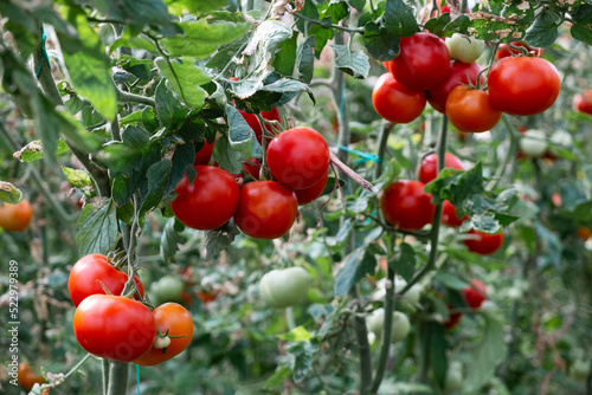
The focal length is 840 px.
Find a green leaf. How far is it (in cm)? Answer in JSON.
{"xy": [89, 65], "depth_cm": 63.5}
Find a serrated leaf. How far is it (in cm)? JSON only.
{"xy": [97, 228], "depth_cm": 81.6}
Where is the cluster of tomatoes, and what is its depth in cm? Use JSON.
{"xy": [257, 195], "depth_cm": 78.7}
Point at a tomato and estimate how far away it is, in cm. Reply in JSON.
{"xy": [114, 326], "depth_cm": 71.1}
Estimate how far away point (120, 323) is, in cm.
71.2
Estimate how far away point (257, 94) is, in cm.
75.5
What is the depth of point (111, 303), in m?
0.72
